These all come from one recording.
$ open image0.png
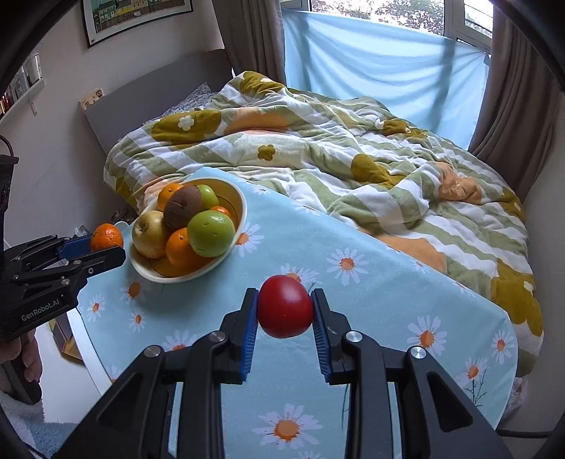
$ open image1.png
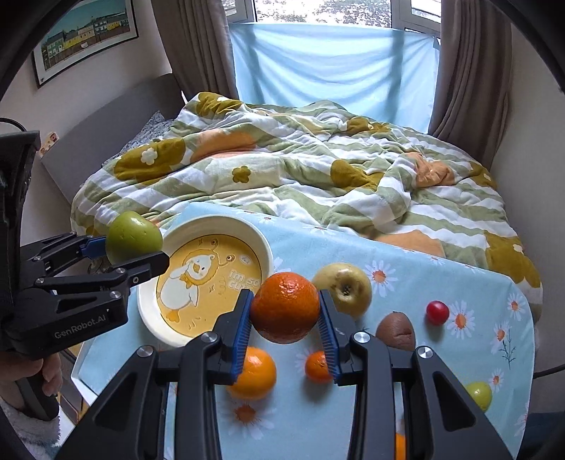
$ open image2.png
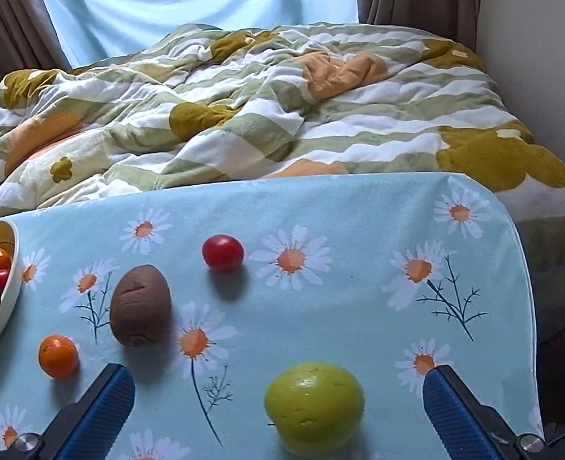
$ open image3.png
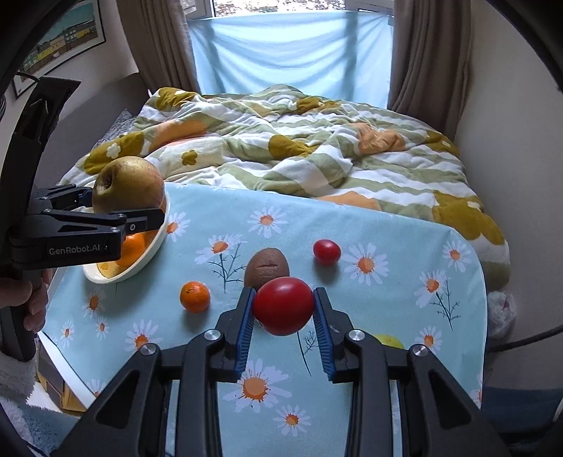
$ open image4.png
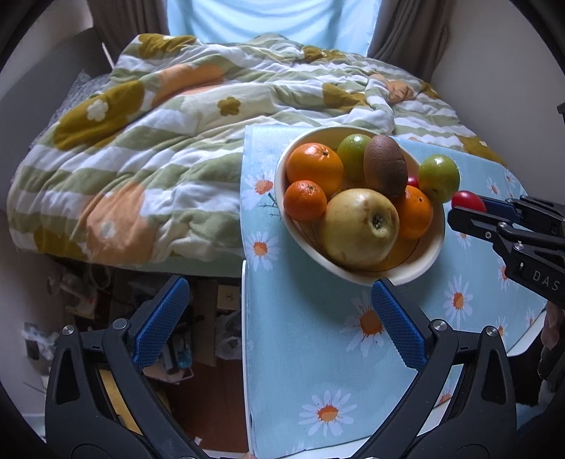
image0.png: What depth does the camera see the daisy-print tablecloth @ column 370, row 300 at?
Roughly 0.242m
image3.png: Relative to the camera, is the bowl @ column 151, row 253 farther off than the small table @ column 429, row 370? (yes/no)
Yes
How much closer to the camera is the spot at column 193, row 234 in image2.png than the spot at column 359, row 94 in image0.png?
0.796m
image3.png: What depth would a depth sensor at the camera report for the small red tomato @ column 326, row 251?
Roughly 0.244m
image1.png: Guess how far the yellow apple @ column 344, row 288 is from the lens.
Roughly 0.212m
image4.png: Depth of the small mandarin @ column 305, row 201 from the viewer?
Roughly 0.173m
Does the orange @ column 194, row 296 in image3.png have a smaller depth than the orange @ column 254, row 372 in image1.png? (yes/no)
No
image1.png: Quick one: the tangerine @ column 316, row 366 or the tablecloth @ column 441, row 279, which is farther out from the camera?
The tablecloth
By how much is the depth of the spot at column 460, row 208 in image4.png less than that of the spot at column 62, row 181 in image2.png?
0.578m
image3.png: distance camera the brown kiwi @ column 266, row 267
Roughly 0.223m
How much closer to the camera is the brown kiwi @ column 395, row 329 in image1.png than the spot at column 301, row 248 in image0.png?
0.098m
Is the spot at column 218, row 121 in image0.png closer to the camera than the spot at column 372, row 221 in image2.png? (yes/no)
No
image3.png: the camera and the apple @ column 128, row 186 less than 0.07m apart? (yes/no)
No
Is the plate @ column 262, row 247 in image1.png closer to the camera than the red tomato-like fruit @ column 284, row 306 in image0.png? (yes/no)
No
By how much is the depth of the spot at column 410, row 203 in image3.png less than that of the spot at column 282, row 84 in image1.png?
0.697m
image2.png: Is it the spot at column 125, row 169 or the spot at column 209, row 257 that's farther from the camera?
The spot at column 125, row 169
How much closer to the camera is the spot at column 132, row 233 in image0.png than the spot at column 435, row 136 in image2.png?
0.266m
